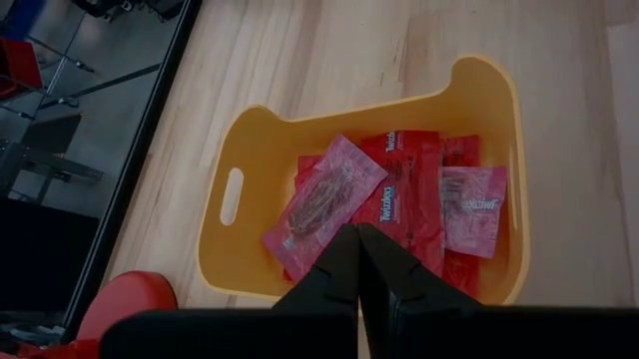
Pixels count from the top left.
Checking: how far is point <406, 80> from my camera right now? -> 286mm.
Need depth of point <547, 17> from the camera. -> 239mm.
Point <242, 128> and point <58, 204>: which one is nearer to the camera? -> Point <242, 128>.
What's the depth to point <232, 24>? -> 485mm.
Range to point <250, 180>? -> 276mm.
Estimate depth: point <544, 106>. -> 220mm.
How far do you reckon point <58, 204> is from point <406, 80>? -> 3200mm.
